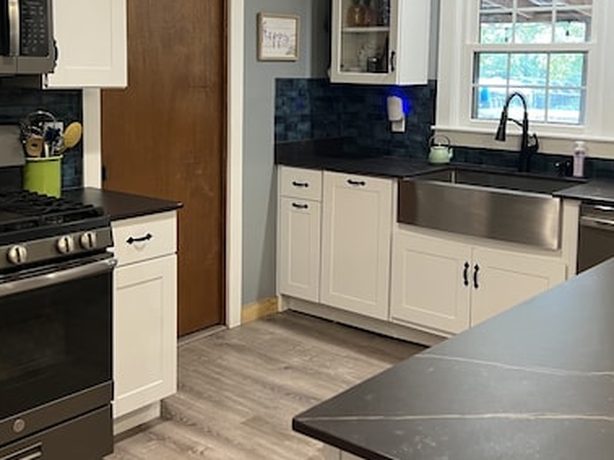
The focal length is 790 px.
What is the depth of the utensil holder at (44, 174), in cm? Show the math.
Edges: (54, 156), (54, 197)
Real span ≈ 16.0 cm
Span in the image = 197 - 156 = 41 px
Depth = focal length · real span / span in the image = 790 · 16.0 / 41 = 308.3 cm
